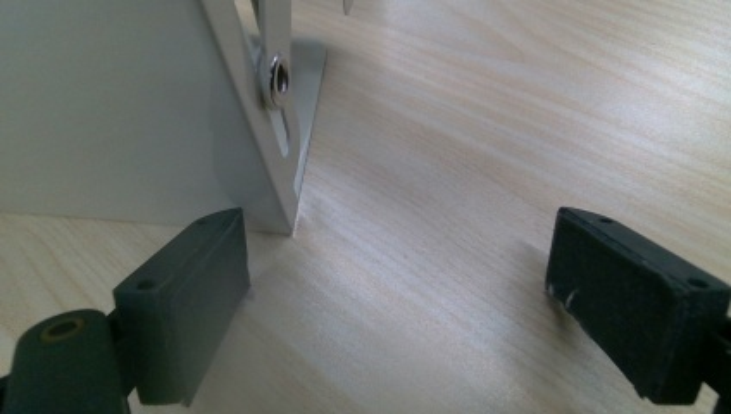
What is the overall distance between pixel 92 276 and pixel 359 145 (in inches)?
3.47

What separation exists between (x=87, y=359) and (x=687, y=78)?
0.643 feet

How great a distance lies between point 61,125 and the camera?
0.237 ft

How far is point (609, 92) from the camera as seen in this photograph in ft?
0.451

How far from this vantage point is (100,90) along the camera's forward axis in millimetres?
64

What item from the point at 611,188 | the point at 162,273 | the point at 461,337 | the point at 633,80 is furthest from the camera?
the point at 633,80

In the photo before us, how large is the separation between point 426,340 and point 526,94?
0.317 feet

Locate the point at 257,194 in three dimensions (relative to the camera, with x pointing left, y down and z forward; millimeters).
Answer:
(24, -3, 85)

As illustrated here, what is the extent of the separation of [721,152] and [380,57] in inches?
4.81

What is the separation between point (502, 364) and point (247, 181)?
0.077 metres

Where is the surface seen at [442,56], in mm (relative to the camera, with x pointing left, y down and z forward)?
(-30, -59, 147)

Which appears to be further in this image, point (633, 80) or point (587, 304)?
point (633, 80)

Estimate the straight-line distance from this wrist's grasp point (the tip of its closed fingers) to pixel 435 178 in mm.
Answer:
22

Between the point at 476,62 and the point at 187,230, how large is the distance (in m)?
0.121

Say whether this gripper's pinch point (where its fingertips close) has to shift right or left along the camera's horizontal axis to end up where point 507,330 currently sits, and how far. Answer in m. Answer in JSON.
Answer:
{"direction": "right", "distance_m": 0.029}

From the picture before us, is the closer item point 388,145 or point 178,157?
point 178,157

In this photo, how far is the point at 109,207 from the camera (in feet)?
0.335

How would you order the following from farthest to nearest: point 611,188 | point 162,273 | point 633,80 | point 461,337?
1. point 633,80
2. point 611,188
3. point 461,337
4. point 162,273

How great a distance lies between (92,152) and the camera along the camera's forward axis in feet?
0.257

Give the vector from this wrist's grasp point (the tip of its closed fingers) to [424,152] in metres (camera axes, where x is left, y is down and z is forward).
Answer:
(-0.011, -0.024, 0.013)

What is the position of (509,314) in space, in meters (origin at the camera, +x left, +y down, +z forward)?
(-0.039, 0.029, 0.100)

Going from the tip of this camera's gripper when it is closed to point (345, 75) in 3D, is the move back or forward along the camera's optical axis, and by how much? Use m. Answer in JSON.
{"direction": "forward", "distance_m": 0.030}

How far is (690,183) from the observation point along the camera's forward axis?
0.119 m

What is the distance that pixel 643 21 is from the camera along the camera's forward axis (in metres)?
0.156

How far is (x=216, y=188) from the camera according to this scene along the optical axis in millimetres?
85

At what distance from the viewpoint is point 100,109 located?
6.8cm

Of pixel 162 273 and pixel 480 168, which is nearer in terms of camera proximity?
pixel 162 273
